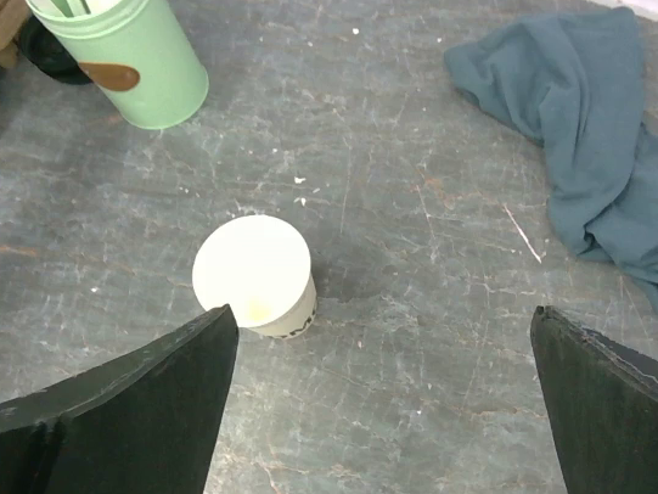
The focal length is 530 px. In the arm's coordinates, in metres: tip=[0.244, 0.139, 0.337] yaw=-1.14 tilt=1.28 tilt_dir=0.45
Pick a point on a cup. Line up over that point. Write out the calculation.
Cup: at (252, 263)
Going straight down, the gripper lands at: (406, 422)
Gap right in the image ≈ -0.112 m
Gap up in the image ≈ 0.105 m
Image right, in the arm's axes = (cos(yaw), sin(yaw)) = (cos(-1.14), sin(-1.14)) = (0.418, -0.909)
Image up, in the arm's axes = (-sin(yaw), cos(yaw)) = (0.909, 0.418)
Move = gap right × image right + gap up × image up = -0.112 × (0.418, -0.909) + 0.105 × (0.909, 0.418) = (0.049, 0.146) m
Target = tip + move = (0.244, 0.139) + (0.049, 0.146) = (0.293, 0.285) m
Length of the move = √(0.049² + 0.146²) = 0.154 m
Lined up before the move (within 0.02 m)? 0.154 ≥ 0.02, so no
